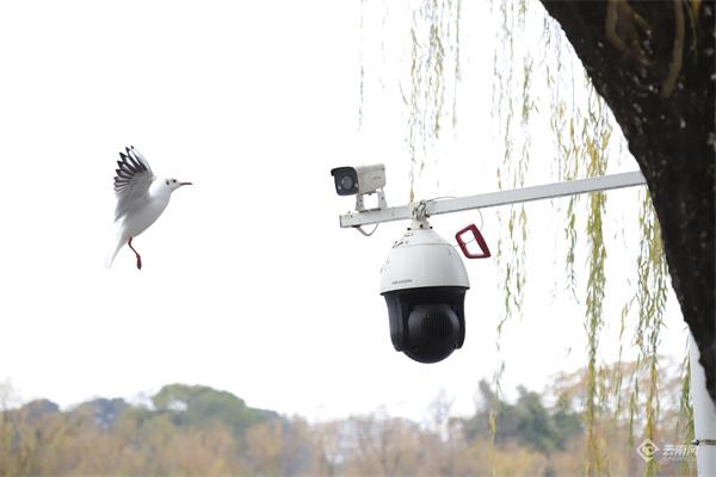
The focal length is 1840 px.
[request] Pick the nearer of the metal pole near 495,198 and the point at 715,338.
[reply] Looks like the point at 715,338.
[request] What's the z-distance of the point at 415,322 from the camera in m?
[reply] It's 4.72 meters away.
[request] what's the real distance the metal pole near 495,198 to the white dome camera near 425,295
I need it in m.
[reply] They're about 0.31 meters apart.
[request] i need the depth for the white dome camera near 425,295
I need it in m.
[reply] The camera is 4.71 meters from the white dome camera near 425,295.
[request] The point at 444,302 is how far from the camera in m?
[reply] The depth is 4.72 meters.
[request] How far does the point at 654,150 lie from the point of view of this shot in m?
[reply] 3.55 meters.
